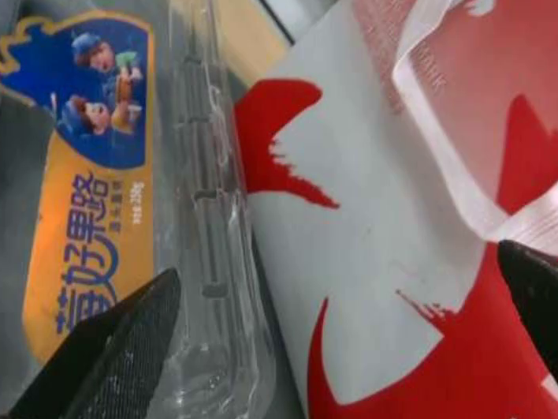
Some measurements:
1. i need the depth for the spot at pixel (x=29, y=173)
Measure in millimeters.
The camera is 181 millimeters from the spot at pixel (x=29, y=173).
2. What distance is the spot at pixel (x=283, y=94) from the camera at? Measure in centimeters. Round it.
I'd say 30 centimeters.
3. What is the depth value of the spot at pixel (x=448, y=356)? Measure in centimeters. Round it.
Approximately 21 centimeters.
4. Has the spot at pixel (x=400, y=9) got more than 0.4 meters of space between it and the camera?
no
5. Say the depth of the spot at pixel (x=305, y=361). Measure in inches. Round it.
Its depth is about 10 inches.
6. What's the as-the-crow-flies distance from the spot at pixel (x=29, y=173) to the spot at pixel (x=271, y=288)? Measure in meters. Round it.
Just about 0.16 meters.
